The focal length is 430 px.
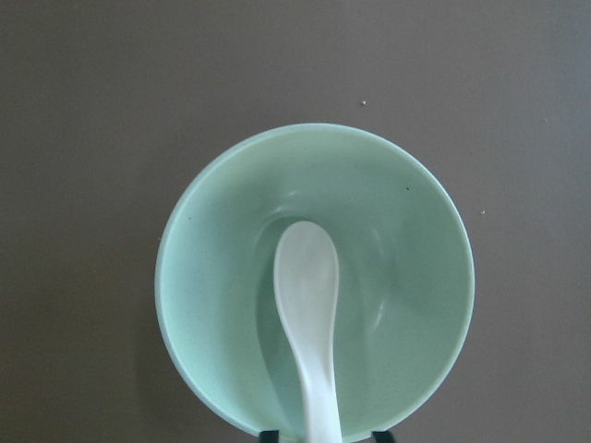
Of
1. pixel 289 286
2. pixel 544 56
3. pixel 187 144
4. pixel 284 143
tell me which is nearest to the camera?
pixel 284 143

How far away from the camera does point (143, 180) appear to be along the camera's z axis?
22.8cm

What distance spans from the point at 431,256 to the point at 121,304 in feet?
0.518

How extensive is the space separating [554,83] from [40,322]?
0.318 m

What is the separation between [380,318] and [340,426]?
0.065 m

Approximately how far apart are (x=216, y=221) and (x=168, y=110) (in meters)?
0.075

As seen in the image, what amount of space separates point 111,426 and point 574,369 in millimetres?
257

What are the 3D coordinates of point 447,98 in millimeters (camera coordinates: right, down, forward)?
(88, -73, 249)

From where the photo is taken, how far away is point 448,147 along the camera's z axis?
9.73 inches

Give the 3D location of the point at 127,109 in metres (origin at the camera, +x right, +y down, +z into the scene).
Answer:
(-0.090, -0.061, 0.229)

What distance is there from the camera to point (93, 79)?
8.98 inches

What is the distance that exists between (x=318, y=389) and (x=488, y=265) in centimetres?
12.7

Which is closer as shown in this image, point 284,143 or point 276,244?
point 284,143

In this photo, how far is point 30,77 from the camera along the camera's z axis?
0.225m

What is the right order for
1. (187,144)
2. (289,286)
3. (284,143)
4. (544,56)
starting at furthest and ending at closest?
(544,56)
(187,144)
(289,286)
(284,143)

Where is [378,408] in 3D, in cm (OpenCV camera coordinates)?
(3.7, 8.4, 19.6)

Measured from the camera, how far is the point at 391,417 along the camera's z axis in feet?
0.616

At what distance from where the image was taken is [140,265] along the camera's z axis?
0.225 meters

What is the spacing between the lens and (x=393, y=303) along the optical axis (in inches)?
8.73

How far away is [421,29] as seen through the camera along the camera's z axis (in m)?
0.250

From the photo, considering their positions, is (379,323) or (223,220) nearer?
(223,220)

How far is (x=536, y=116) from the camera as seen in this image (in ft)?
0.834

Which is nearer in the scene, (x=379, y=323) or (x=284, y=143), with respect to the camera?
(x=284, y=143)
